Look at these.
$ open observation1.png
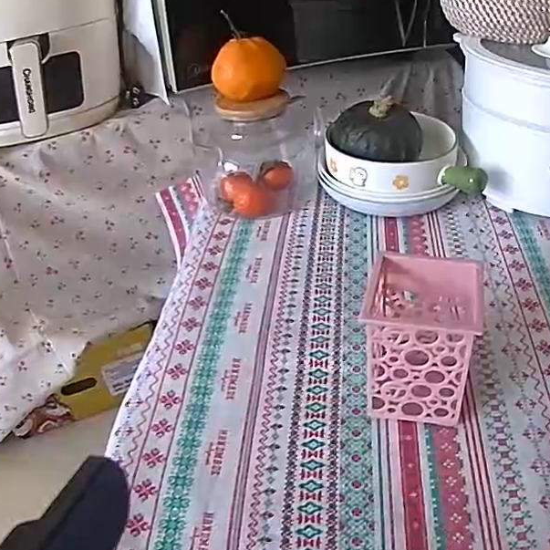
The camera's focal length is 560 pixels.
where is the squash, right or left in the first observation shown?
right
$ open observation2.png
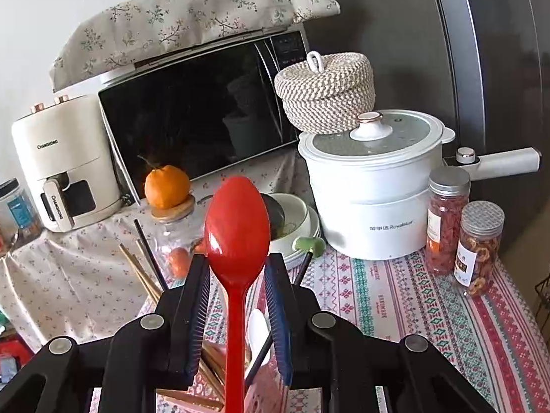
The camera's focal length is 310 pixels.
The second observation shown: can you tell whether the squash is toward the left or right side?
left
